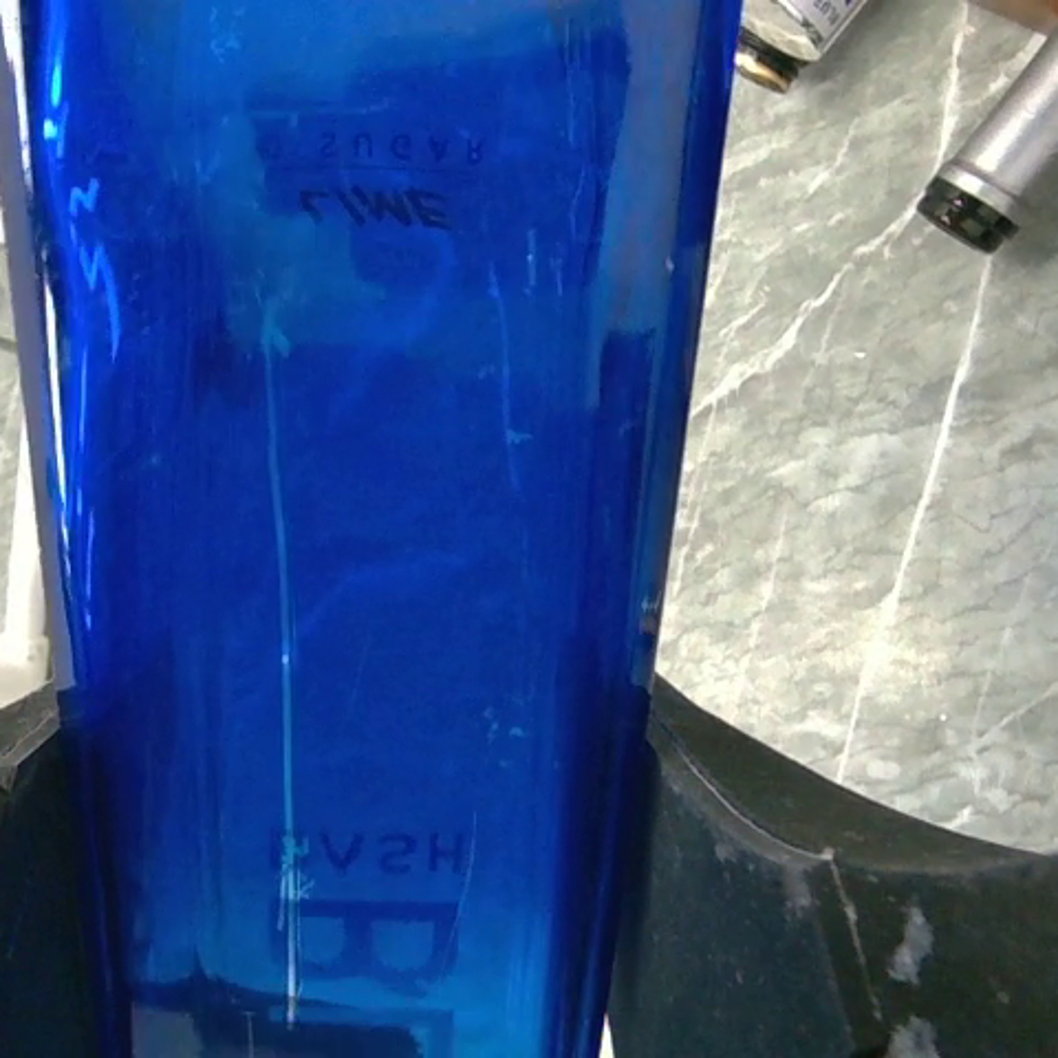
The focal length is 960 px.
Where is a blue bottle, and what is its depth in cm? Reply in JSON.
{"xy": [371, 192], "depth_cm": 8.5}
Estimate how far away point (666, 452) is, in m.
0.095
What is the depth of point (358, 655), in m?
0.094
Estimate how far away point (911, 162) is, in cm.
32.5
